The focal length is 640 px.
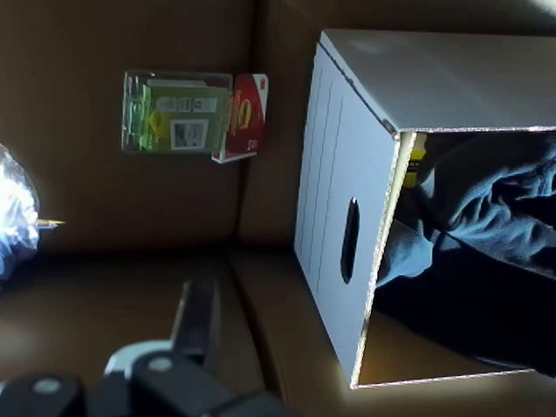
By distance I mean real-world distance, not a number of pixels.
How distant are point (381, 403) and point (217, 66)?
1.411 feet

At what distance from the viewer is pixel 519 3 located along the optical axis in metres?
0.81

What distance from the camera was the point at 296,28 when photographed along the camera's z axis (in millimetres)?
759

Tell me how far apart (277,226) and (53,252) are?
30.0 centimetres

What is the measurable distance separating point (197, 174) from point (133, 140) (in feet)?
0.35

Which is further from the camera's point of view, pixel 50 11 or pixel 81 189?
pixel 81 189

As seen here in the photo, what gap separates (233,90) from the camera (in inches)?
30.04

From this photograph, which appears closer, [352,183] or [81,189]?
[352,183]

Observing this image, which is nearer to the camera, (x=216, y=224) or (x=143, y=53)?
(x=143, y=53)

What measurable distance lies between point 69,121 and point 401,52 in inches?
14.77

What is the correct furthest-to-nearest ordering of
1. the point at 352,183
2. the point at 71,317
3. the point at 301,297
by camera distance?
the point at 301,297 > the point at 71,317 > the point at 352,183

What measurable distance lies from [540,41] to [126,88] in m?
0.50

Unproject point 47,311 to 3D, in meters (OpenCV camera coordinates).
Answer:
(-0.270, 0.120, 0.743)

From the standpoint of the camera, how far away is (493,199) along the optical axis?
0.67m

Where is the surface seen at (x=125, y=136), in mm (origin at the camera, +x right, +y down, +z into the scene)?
(-176, -82, 742)

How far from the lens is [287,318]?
2.665ft

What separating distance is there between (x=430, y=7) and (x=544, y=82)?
179mm

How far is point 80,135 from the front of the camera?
729 millimetres

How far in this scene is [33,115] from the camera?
2.304ft

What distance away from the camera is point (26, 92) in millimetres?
689

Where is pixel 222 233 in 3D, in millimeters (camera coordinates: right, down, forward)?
(-80, 36, 909)

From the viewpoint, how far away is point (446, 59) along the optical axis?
27.75 inches

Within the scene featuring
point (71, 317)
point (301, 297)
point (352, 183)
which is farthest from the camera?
point (301, 297)
